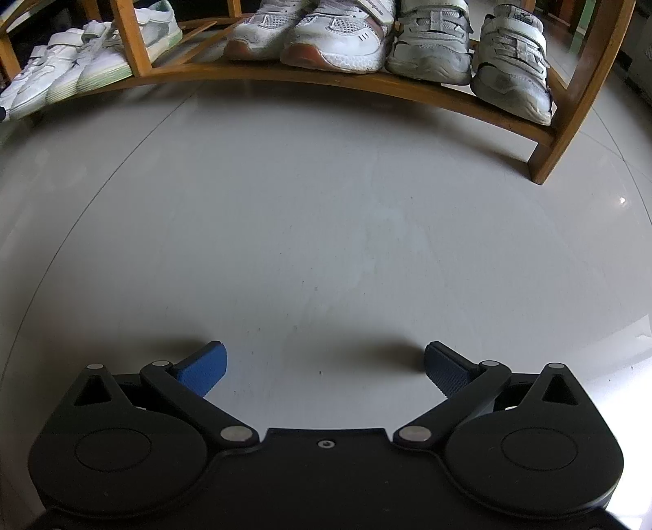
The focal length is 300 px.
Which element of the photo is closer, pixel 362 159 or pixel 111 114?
pixel 362 159

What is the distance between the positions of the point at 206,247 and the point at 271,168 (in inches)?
3.15

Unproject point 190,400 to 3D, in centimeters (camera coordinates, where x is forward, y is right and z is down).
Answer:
(6.7, -3.6, 3.3)

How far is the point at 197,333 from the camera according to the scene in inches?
6.42

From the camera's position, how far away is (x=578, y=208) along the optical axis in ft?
0.717

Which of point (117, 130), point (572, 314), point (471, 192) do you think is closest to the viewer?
point (572, 314)

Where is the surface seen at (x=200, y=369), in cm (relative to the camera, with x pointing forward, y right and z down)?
(10.5, -5.0, 3.8)

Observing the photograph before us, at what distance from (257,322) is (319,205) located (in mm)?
90

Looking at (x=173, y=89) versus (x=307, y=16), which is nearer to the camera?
(x=307, y=16)

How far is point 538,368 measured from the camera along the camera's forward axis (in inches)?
6.04

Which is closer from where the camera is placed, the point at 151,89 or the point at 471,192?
the point at 471,192

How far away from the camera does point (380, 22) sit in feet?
0.616

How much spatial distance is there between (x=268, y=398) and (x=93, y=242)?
0.618 ft

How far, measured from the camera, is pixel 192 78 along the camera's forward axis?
9.23 inches

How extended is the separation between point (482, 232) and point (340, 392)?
14.6cm

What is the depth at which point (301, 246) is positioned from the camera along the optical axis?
191 millimetres

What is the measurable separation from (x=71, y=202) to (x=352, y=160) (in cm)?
27.4

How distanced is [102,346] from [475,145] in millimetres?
342

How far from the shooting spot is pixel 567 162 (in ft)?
0.824

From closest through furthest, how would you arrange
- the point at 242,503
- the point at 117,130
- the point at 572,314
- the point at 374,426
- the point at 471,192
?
the point at 242,503, the point at 374,426, the point at 572,314, the point at 471,192, the point at 117,130

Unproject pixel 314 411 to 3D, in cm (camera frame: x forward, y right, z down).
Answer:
(14.5, -0.8, 7.3)

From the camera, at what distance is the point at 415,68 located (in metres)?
0.186

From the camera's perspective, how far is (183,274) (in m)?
0.181
